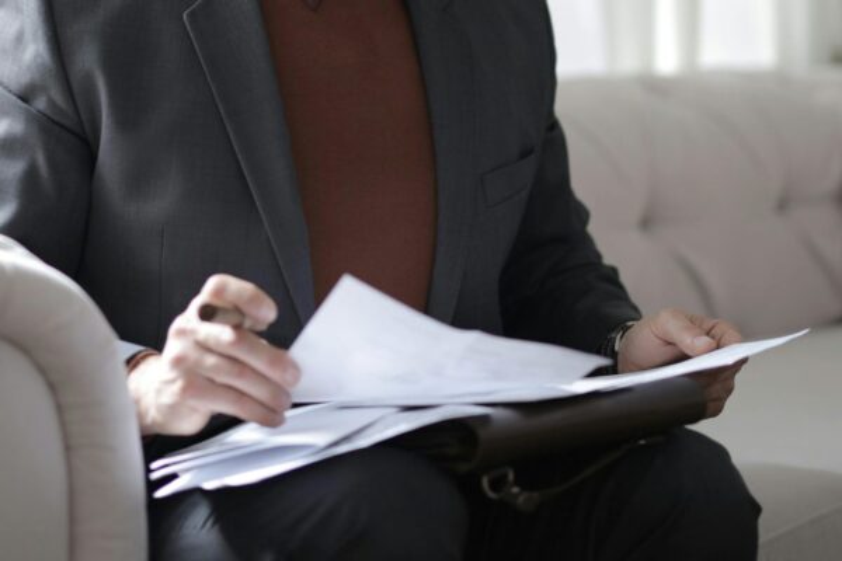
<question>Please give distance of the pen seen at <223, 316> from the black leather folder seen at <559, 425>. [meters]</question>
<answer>0.27 meters</answer>
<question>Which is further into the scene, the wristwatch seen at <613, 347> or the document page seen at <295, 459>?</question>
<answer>the wristwatch</answer>
